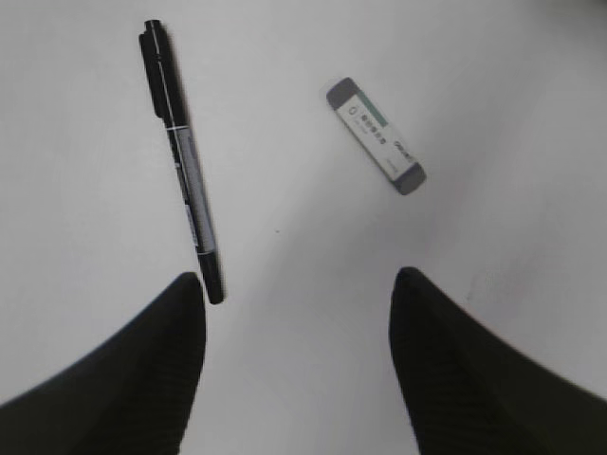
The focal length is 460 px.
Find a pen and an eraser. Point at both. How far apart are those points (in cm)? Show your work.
Pen: at (169, 108), depth ≈ 21.8 cm
Eraser: at (370, 127), depth ≈ 22.2 cm
Gap in the image plane ≈ 9.5 cm
Depth gap = 22.2 − 21.8 = 0.4 cm
Distance = √(gap in the image plane² + depth gap²) = √(9.5² + 0.4²) = 9.5 cm
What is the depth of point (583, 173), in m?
0.24
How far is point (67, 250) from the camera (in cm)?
23.6
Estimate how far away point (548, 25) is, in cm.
22.7
